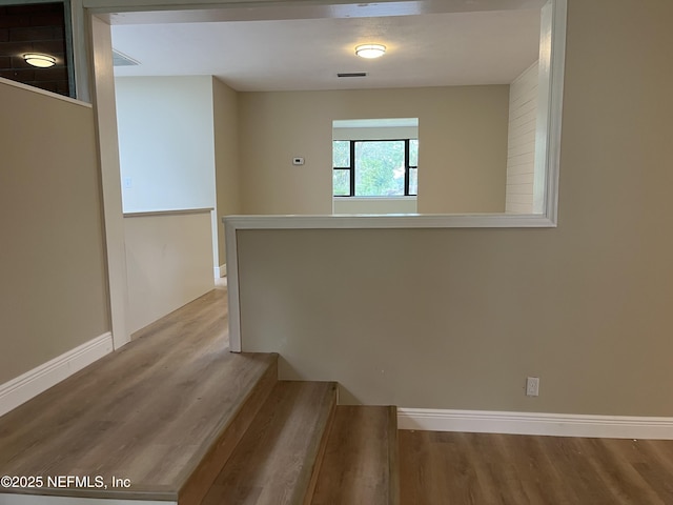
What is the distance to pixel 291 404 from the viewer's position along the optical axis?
237 cm

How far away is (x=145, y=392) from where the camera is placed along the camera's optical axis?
2.15m

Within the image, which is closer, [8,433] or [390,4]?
[8,433]

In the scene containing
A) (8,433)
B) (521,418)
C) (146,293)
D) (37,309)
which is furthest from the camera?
(146,293)

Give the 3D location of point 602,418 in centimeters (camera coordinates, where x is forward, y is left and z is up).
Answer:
(249, -151, -94)

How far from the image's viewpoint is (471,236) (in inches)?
96.7

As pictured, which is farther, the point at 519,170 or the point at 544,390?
the point at 519,170

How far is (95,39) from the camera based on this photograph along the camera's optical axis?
252cm

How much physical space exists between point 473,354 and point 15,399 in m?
2.32

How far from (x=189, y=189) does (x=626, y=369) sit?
462cm

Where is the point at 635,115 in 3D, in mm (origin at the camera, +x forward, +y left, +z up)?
(2299, -1563, 717)

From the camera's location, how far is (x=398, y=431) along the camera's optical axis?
255 cm

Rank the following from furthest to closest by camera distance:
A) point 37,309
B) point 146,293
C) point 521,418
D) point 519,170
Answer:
point 519,170
point 146,293
point 521,418
point 37,309

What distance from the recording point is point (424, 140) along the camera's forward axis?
19.2 feet

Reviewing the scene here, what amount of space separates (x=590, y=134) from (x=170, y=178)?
176 inches

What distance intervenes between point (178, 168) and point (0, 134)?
3.35m

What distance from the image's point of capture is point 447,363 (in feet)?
8.39

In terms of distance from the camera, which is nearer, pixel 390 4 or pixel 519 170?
pixel 390 4

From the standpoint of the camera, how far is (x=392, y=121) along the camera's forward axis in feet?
21.8

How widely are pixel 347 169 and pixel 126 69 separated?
15.6 feet

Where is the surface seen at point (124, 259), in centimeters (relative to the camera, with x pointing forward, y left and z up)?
(284, 137, -4)

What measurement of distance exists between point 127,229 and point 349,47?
101 inches

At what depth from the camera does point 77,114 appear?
96.2 inches
